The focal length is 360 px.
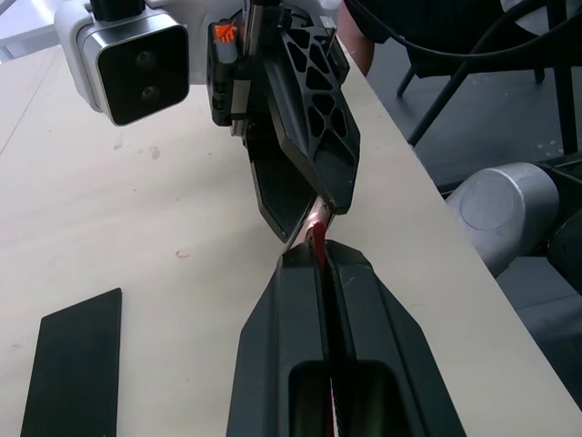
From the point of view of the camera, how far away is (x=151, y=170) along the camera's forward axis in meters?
0.32

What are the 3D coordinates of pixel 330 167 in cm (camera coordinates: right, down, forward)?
(1.3, -1.6, 10.9)

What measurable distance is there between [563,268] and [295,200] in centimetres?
31.4

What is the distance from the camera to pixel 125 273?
0.798 ft

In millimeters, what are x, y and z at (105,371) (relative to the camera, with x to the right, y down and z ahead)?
(-101, 84, 196)

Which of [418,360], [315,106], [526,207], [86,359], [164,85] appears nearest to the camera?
[418,360]

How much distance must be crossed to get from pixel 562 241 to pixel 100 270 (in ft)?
1.31

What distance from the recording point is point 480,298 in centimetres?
17.7

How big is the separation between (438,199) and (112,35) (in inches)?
7.59

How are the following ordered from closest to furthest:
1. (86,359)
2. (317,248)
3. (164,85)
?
(317,248)
(164,85)
(86,359)

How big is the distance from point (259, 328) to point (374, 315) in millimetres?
22

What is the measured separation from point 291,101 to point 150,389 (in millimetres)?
163

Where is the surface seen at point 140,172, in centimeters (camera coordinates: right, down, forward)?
(-13.1, -4.2, 31.7)

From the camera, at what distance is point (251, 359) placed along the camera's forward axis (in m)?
0.06

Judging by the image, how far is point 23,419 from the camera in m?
0.19

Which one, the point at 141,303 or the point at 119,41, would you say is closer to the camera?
the point at 119,41

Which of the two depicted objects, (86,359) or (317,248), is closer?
(317,248)

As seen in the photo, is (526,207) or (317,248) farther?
(526,207)

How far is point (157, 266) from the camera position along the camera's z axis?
241mm

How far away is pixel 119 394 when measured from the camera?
0.621ft

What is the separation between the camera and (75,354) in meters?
0.21

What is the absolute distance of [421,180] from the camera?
0.778 ft

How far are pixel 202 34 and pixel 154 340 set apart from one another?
0.16m
